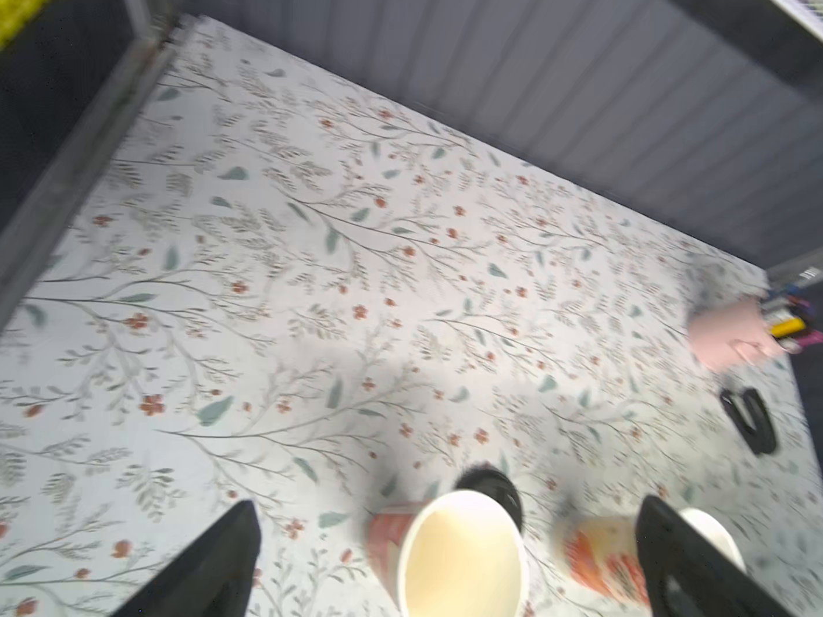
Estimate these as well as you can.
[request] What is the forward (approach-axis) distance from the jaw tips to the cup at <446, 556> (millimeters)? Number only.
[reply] 112
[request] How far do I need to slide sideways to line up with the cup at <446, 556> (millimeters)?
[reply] 3 to the right
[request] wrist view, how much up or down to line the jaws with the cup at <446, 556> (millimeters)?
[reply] 199 down
